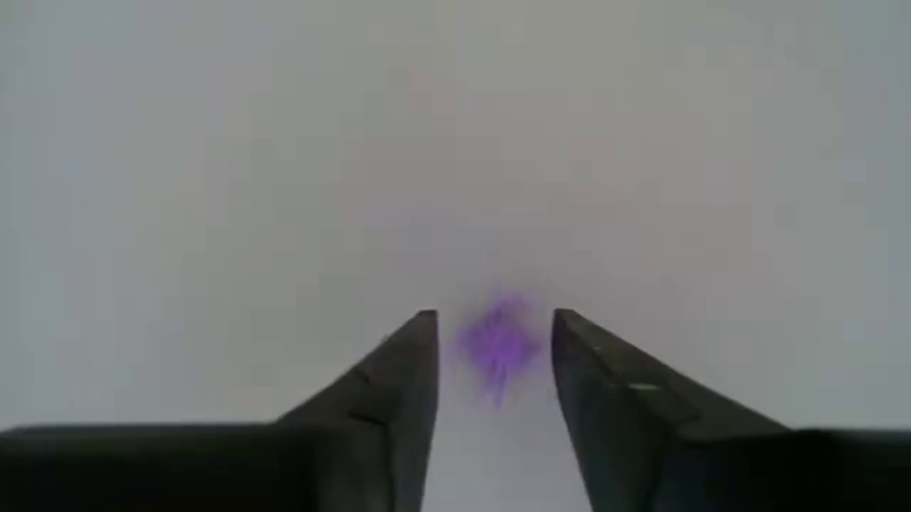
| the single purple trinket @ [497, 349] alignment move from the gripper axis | right by 0.1 inches / down by 0.8 inches |
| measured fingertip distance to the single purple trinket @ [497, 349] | 1.3 inches |
